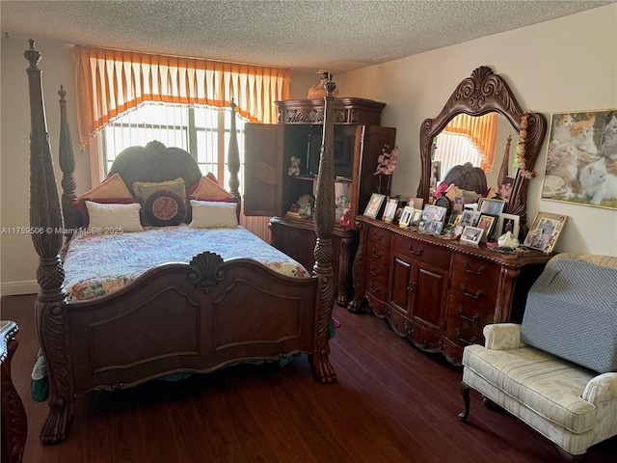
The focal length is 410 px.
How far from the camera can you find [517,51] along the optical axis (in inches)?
114

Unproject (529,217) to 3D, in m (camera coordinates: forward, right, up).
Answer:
(2.86, 1.53, 0.10)

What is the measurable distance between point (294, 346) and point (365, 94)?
2985 mm

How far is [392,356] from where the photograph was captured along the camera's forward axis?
10.5 feet

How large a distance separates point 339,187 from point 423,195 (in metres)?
1.08

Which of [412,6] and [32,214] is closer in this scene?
[32,214]

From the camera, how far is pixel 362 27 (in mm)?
2980

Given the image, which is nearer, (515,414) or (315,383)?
(515,414)

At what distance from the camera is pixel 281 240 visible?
15.4ft

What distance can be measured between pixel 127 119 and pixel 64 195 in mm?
1040

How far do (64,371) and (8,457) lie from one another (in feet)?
2.38

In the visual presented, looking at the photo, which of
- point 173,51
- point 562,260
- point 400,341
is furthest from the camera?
point 173,51

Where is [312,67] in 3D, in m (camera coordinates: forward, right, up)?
(4.69, 0.05, 1.87)

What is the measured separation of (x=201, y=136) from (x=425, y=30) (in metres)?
2.72

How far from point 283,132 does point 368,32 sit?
156 cm

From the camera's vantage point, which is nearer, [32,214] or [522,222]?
[32,214]

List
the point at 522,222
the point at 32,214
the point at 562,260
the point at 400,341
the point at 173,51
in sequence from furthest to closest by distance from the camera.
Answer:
the point at 173,51 > the point at 400,341 > the point at 522,222 > the point at 562,260 > the point at 32,214

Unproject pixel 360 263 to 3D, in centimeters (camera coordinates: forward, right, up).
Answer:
(395, 49, -31)

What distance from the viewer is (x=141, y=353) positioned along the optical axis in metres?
2.36

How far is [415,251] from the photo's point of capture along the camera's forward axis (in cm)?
324

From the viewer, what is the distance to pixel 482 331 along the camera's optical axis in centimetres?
269

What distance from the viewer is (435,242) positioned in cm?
301

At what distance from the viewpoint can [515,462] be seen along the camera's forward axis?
2113 millimetres
